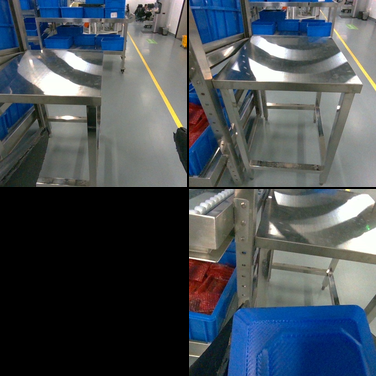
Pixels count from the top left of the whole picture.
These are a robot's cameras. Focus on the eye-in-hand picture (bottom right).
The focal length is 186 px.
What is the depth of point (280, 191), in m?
0.93
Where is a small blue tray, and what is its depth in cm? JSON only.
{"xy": [307, 349], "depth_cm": 6.0}
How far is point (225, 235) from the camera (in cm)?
42.8
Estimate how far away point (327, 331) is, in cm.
6.1
